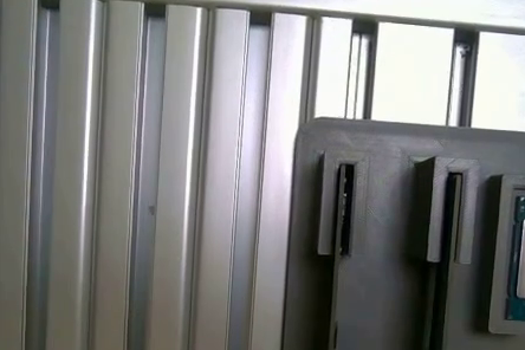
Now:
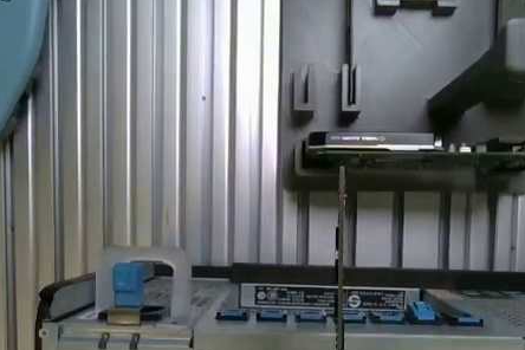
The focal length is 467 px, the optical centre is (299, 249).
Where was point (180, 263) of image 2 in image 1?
out of view
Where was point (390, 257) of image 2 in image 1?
out of view
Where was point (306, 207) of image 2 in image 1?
out of view
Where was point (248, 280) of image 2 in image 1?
out of view
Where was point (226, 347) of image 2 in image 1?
out of view
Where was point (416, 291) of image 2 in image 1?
out of view
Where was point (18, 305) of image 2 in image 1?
out of view
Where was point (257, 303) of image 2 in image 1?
out of view
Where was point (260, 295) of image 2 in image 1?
out of view
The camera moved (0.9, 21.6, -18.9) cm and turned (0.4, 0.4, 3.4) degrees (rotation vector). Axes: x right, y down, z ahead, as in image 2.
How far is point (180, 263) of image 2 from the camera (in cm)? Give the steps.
Match in image 1: out of view, so can't triangulate
Depth: about 24.8 cm
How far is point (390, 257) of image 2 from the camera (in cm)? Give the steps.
Match in image 1: out of view, so can't triangulate
Depth: about 39.0 cm
